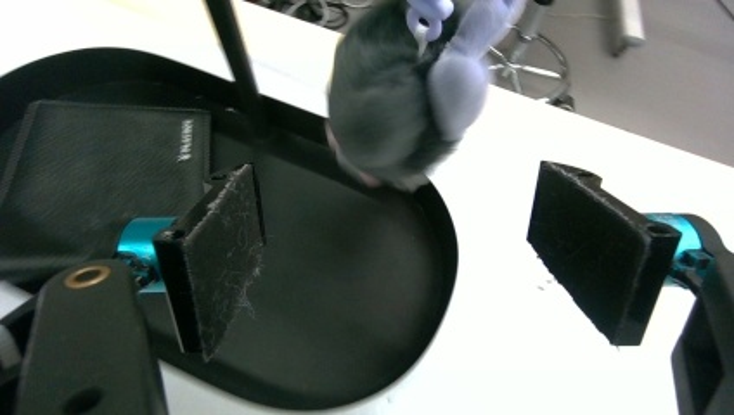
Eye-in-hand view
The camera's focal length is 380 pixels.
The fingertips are 10.7 centimeters off the table.
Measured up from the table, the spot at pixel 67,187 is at 3.2 centimeters.
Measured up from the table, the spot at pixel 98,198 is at 2.8 centimeters.
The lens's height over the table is 20.8 centimeters.
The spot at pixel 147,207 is 2.3 centimeters above the table.
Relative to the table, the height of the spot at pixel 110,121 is 2.5 centimeters.
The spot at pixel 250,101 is 3.8 centimeters above the table.
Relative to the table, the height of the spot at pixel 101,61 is 2.3 centimeters.
